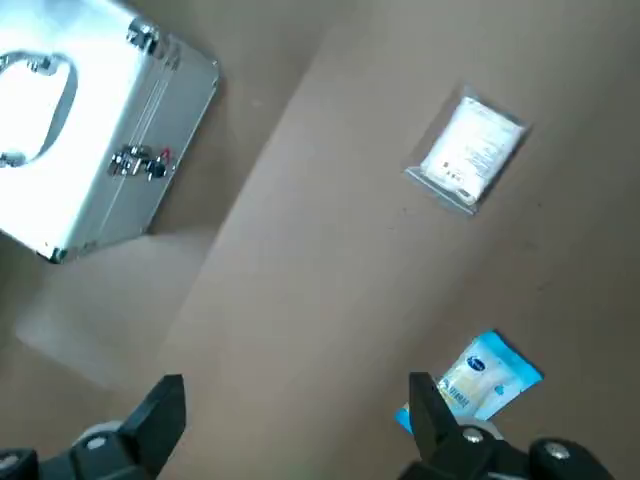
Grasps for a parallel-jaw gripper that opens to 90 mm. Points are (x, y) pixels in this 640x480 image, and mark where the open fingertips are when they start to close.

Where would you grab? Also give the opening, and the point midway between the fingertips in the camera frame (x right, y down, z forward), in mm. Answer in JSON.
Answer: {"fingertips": [[436, 129], [501, 173]], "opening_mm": 90, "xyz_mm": [169, -103, 442]}

